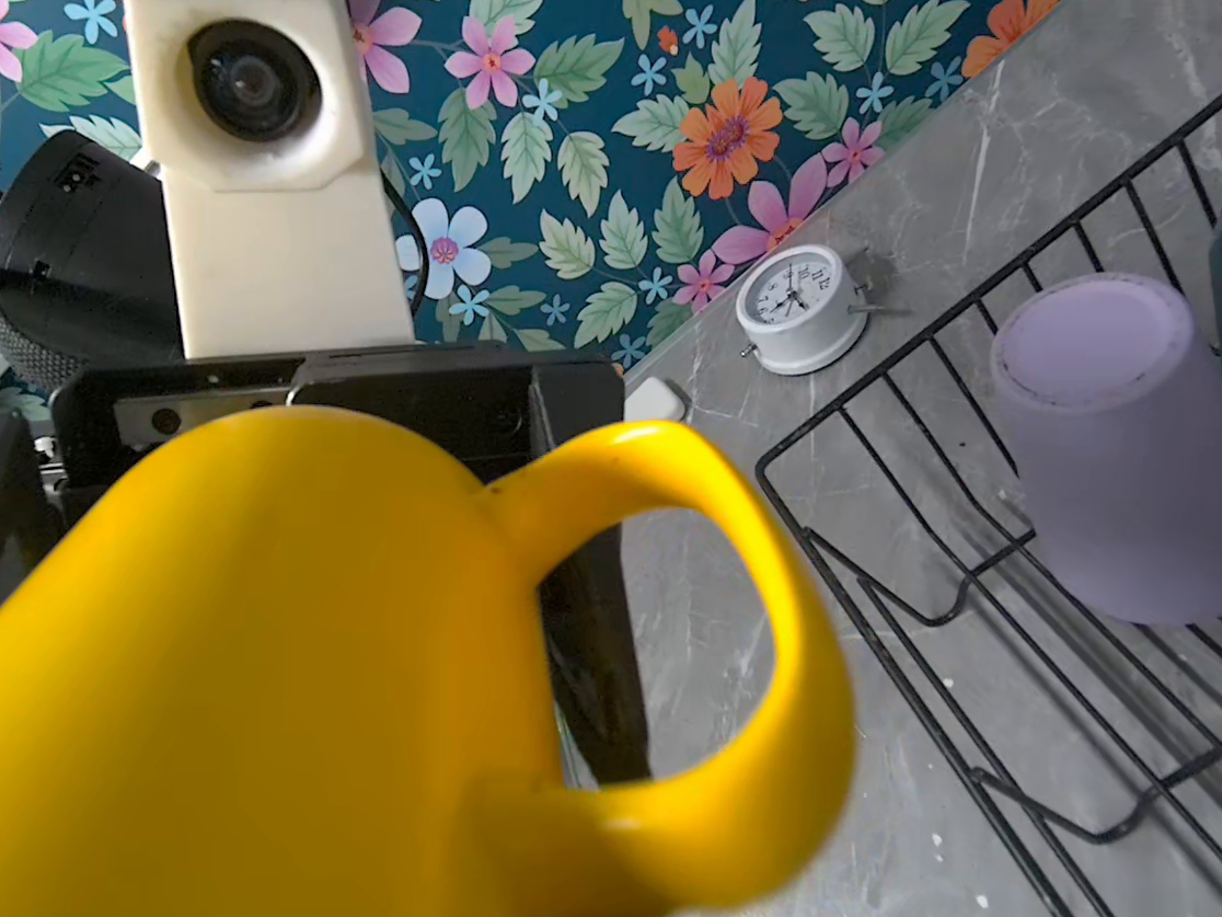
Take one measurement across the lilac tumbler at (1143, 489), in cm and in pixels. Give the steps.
Real size ≈ 14.4 cm
Opposite edges: (1052, 287), (1202, 620)
Size in the image = sqrt((1202 - 1052)^2 + (620 - 287)^2) = 365 px
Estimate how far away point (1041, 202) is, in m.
0.499
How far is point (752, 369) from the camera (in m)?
0.587
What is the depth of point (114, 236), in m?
0.207
